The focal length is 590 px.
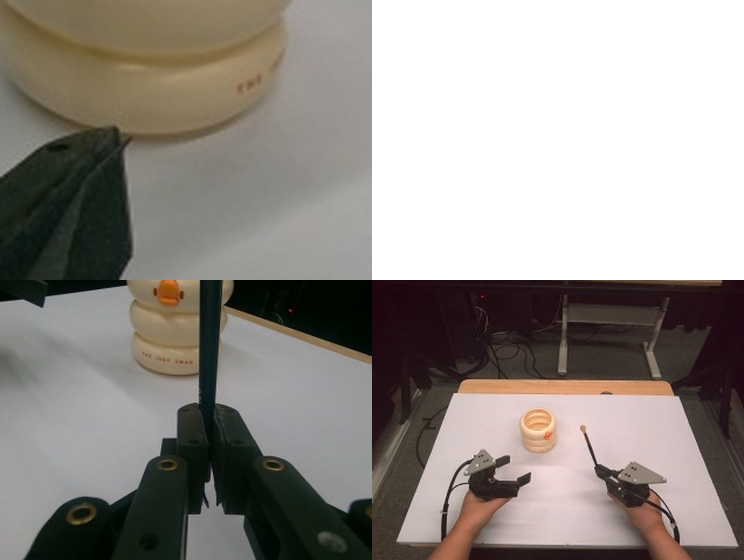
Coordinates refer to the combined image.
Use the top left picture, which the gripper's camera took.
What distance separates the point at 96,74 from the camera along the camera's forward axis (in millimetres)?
187

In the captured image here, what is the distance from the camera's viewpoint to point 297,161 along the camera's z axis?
0.674 ft

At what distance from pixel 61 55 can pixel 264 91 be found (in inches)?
2.73

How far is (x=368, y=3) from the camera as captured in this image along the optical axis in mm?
293

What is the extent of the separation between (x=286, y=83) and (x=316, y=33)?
0.140 feet

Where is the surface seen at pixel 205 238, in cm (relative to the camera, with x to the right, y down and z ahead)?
(0.6, 2.9, 18.0)

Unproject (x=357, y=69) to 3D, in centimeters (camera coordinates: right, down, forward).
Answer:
(7.4, -3.1, 24.9)

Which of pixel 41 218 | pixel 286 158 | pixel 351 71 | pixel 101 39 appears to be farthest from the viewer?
pixel 351 71

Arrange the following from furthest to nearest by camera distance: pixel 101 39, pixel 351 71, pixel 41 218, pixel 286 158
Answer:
pixel 351 71, pixel 286 158, pixel 101 39, pixel 41 218

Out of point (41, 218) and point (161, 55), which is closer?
point (41, 218)

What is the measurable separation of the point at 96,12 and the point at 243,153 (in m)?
0.070

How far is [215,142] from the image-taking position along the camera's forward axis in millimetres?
210

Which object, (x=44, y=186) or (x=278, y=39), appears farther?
(x=278, y=39)

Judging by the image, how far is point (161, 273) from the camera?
17.0cm

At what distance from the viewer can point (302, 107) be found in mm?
227

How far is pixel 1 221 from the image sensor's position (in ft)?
0.232

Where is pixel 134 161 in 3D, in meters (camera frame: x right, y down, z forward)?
(-0.016, 0.007, 0.201)

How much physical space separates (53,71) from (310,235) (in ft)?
0.307

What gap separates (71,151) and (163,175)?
0.109 meters

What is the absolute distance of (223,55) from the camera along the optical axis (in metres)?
0.190

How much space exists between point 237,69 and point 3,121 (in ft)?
0.257

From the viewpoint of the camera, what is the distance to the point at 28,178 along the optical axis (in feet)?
0.268
